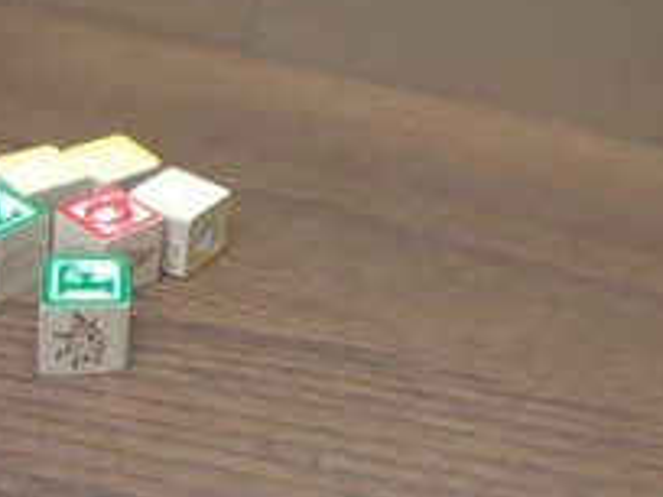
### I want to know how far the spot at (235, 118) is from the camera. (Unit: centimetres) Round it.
57 centimetres

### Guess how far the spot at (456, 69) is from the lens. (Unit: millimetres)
624 millimetres

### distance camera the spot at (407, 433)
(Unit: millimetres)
385 millimetres

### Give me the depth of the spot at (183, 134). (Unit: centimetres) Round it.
55 centimetres

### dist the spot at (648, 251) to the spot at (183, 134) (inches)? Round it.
10 inches

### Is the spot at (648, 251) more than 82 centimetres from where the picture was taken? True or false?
false

